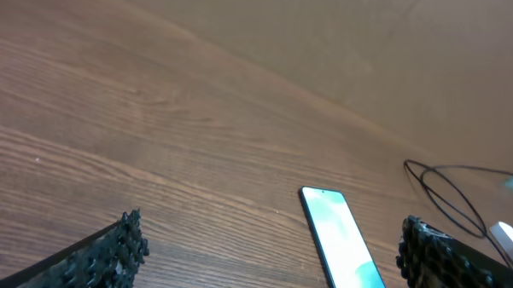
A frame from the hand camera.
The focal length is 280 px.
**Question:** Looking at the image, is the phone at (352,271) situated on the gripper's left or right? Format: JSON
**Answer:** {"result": "right"}

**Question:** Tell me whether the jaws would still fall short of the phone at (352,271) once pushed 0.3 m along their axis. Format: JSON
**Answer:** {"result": false}

